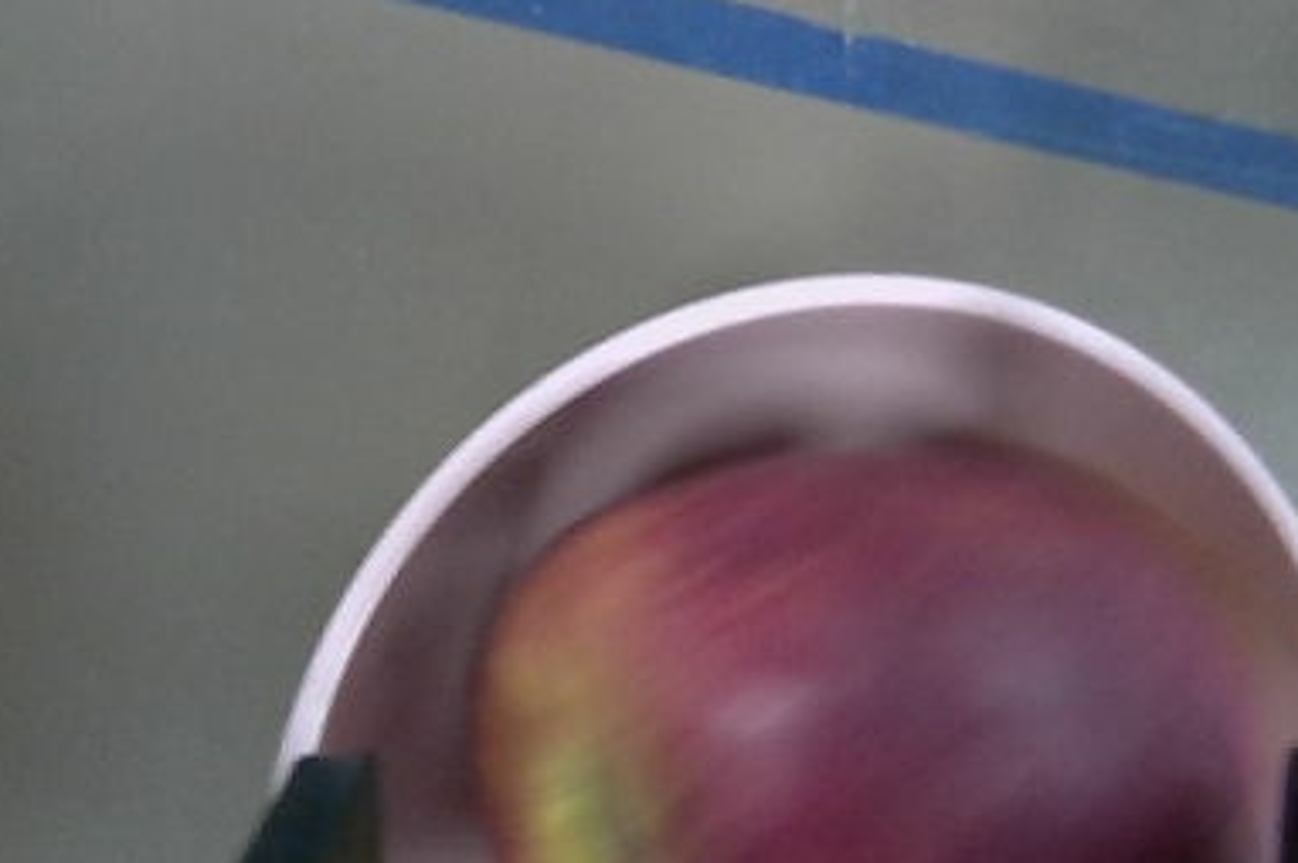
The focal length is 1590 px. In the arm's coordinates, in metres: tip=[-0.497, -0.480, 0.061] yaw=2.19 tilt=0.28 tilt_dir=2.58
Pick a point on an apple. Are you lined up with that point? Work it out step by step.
Apple: pixel (868, 749)
Spot straight below the gripper: (825, 815)
Gap right in the picture ≈ 0.002 m
Gap up in the picture ≈ 0.010 m
Picture right, in the arm's axes = (cos(yaw), sin(yaw)) = (cos(2.19), sin(2.19)) = (-0.580, 0.814)
Picture up, in the arm's axes = (-sin(yaw), cos(yaw)) = (-0.814, -0.580)
Move = gap right · picture right + gap up · picture up = 0.002 · (-0.580, 0.814) + 0.010 · (-0.814, -0.580) = (-0.009, -0.004) m
Goal = tip + move = (-0.497, -0.480) + (-0.009, -0.004) = (-0.506, -0.484) m
Length of the move = √((-0.009)² + (-0.004)²) = 0.010 m
Lined up (within 0.02 m)? 0.010 < 0.02, so yes
